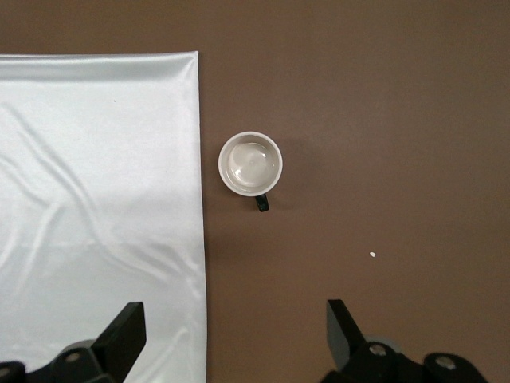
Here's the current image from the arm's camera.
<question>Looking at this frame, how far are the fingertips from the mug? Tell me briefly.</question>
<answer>It's 0.383 m.</answer>
